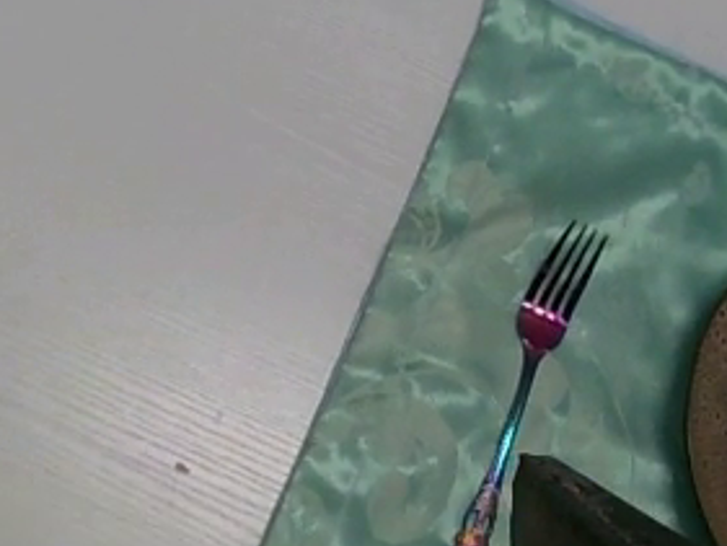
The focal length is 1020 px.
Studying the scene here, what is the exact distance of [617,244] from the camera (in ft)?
1.825

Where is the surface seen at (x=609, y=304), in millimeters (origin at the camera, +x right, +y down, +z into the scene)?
(126, 17, 542)

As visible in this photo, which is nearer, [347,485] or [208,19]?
[347,485]

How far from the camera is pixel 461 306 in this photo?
0.516 m

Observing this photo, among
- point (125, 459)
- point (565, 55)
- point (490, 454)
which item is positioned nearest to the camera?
point (125, 459)

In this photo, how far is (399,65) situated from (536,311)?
15.1 centimetres

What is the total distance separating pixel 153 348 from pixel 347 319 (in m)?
0.097

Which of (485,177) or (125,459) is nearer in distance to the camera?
(125,459)

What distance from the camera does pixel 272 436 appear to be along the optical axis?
47.1cm

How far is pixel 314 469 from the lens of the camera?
466 millimetres

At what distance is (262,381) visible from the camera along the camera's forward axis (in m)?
0.479

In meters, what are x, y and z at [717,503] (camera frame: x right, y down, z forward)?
(0.172, 0.113, 0.505)

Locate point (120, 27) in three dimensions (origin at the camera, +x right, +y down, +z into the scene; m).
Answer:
(-0.125, -0.125, 0.523)

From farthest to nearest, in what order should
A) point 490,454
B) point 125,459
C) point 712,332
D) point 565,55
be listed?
point 565,55
point 712,332
point 490,454
point 125,459

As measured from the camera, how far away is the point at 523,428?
504 millimetres

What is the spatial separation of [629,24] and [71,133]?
325 mm

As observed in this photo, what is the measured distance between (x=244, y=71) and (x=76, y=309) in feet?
0.512

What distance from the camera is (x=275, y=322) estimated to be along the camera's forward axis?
490mm

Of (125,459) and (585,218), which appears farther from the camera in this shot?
(585,218)

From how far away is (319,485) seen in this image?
1.522 feet

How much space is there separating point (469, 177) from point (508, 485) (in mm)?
162

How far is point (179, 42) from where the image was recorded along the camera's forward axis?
52.9 centimetres

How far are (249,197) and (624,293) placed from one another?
20.2 centimetres
